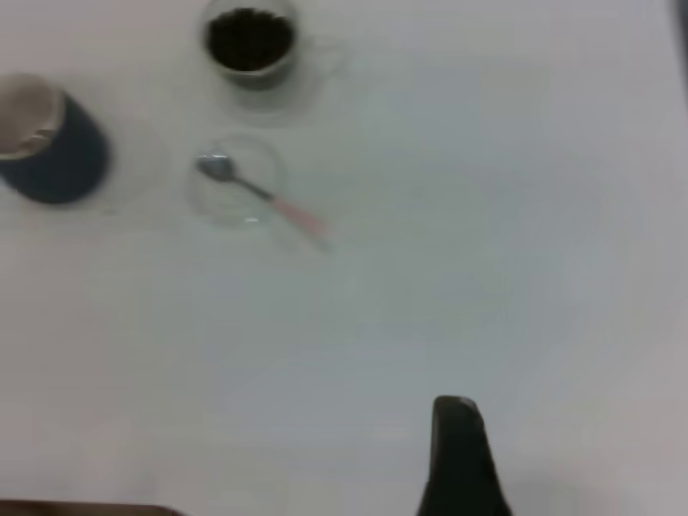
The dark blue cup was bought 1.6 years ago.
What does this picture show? A blurry view from above of a white surface with a dark blue cup, a small container of dark contents, and a spoon with a pink handle resting on a clear round item, with dark shapes at the edges.
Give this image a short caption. Tabletop with spoon and cups
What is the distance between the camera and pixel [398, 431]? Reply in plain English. 50.2 centimetres, roughly.
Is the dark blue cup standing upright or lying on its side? Standing upright
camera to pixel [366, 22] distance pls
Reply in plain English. Looks like 60.6 centimetres.
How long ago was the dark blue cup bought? The dark blue cup was bought 1.6 years ago.
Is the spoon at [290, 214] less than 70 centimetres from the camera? yes
